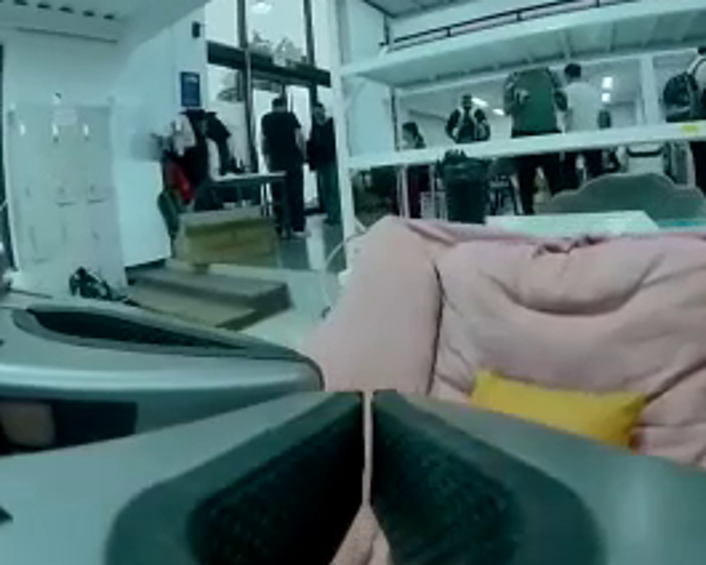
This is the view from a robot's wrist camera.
Q1. How far is the cushion at pixel (558, 406) from me, looking through this camera? Roughly is fine.
A1. Approximately 0.4 metres.

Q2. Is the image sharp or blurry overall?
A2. Blurry

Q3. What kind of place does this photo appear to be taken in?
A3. A large indoor workspace

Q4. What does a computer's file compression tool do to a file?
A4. Makes it smaller

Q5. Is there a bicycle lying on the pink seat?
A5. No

